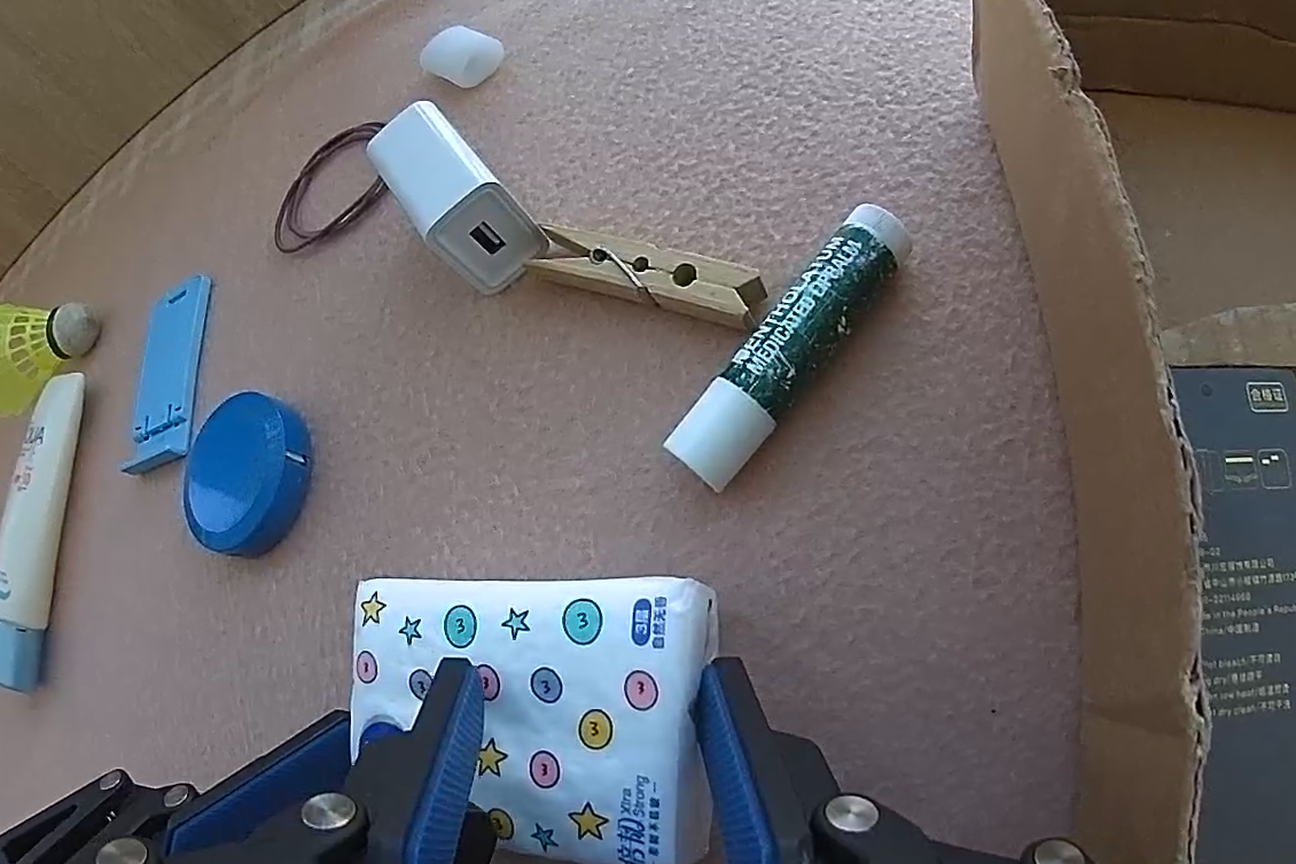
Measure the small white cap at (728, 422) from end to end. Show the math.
Actual size: about 1.8 cm
Edges: (691, 469), (749, 397)
Size in the image = sqrt((749 - 691)^2 + (469 - 397)^2) = 92 px
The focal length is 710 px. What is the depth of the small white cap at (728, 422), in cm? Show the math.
Depth = focal length * actual size / size in the image = 710 * 1.8 / 92 = 13.9 cm
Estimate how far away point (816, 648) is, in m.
0.133
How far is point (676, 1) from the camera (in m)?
0.185
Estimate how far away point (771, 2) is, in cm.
17.2
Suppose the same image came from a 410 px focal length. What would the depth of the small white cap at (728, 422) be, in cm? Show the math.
Depth = focal length * actual size / size in the image = 410 * 1.8 / 92 = 8.0 cm
